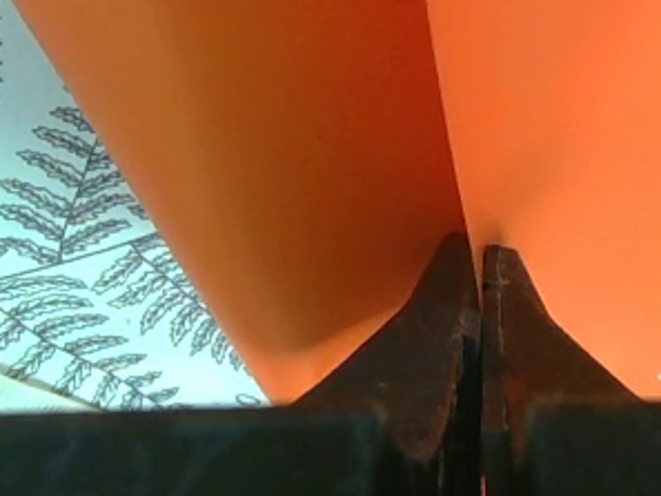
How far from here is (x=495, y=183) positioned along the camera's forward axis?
15.2cm

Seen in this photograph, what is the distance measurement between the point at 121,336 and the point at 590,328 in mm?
90

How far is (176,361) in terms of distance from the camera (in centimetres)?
17.6

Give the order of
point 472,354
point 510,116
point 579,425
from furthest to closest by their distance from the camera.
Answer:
point 510,116 > point 472,354 > point 579,425

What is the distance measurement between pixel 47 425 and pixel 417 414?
45mm

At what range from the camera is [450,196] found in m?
0.154

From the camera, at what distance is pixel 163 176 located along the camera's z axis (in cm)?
15.1

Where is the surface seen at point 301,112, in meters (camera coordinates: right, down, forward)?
(-0.004, -0.022, 0.144)

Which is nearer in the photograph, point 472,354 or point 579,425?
point 579,425

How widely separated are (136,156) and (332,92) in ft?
0.113

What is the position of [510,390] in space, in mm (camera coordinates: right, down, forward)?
(17, 13, 82)

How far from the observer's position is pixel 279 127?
14.5cm

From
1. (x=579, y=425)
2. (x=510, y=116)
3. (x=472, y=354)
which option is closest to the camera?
(x=579, y=425)

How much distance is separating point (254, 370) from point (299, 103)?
0.184 feet

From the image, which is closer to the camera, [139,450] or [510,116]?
[139,450]

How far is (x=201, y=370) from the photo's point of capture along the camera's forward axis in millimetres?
178

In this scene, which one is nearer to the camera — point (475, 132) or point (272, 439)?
point (272, 439)

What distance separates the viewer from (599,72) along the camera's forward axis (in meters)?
0.146

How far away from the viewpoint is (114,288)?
6.56 inches

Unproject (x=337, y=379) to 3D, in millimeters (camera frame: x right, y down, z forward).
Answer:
(1, 13, 90)

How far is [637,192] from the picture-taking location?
159mm

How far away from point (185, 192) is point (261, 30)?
32mm

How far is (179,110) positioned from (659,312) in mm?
105
